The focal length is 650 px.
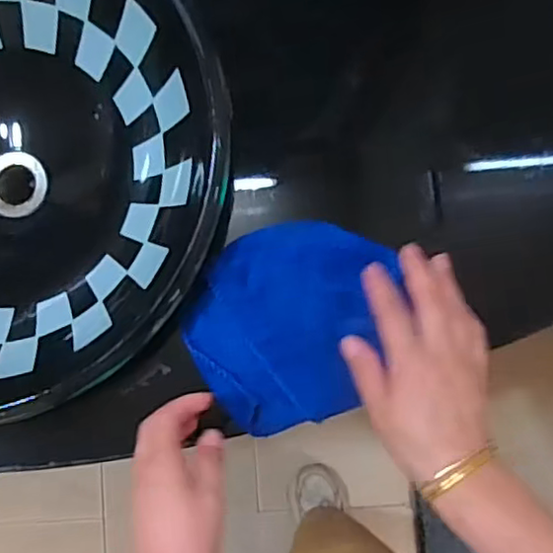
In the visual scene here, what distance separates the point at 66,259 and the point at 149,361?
0.422ft

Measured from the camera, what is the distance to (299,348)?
0.491 meters

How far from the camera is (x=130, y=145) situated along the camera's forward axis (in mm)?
563

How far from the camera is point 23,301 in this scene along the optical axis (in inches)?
21.72

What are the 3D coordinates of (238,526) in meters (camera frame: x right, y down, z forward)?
(-0.081, 0.482, 1.219)

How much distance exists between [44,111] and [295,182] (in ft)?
3.206

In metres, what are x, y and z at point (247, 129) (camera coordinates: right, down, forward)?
(-0.078, -0.322, 1.473)

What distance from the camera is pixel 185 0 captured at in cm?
47.6

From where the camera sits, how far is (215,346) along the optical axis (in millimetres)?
486

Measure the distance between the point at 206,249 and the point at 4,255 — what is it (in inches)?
8.53

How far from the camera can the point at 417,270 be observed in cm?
43.5

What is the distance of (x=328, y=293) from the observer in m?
0.491

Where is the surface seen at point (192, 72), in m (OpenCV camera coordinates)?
(-0.067, -0.150, 0.489)

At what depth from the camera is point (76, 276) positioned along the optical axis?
55.5 cm

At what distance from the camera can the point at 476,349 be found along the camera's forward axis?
41.9 cm
